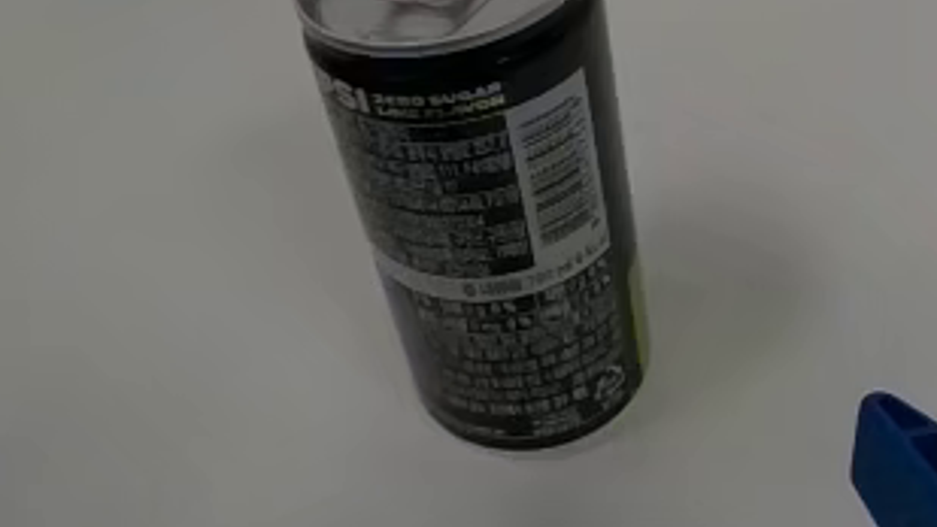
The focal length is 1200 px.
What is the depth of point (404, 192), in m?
0.20
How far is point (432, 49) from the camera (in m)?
0.18
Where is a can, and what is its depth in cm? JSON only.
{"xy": [465, 86], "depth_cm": 18.7}
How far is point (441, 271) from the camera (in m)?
0.21
